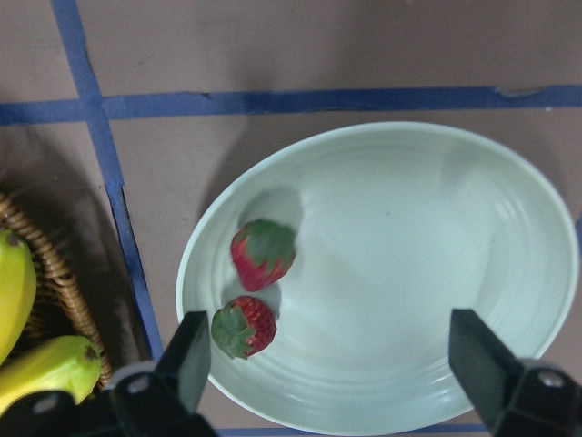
Question: If you had to nudge the strawberry located at (243, 328) out of the gripper's reach, which direction, left or right, in the camera frame would you nudge it?
Answer: left

Question: Which side edge of the frame is the plate located at (421, 220) farthest from: right or left?
Answer: left

